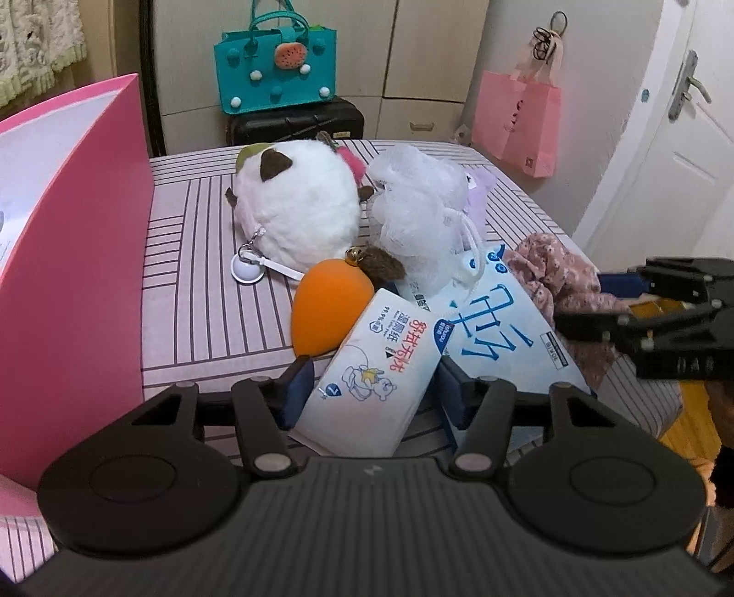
Operator: How far away does pixel (597, 100) sit from the point where this was shot? No need to be exact. Use a full sentence.
Robot: The camera depth at pixel (597, 100) is 60 cm.
Operator: i need the depth for pixel (421, 346)
No need to be exact. Use a full sentence.
Robot: The camera's distance to pixel (421, 346) comes out to 14 cm.
Operator: For this image, determine the depth of pixel (630, 191). No need to be exact. Use a full sentence.
Robot: Looking through the camera, pixel (630, 191) is about 69 cm away.
Operator: When you look at this picture and think about how far things are from the camera, which would you say is nearer, pixel (408, 202) or pixel (542, 178)? Use a full sentence.
Robot: Between pixel (408, 202) and pixel (542, 178), the one that comes first in depth is pixel (408, 202).
